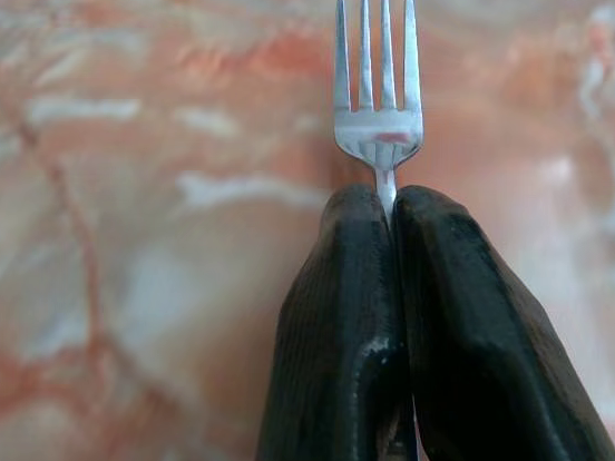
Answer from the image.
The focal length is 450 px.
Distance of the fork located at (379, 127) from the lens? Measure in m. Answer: 0.123 meters
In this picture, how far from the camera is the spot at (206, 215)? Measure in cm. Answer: 11.9 centimeters
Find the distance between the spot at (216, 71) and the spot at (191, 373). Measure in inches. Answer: 4.1 inches
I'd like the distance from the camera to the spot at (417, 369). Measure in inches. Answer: 2.6 inches
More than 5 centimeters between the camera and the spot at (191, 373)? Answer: yes
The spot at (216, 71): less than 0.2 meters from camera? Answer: yes
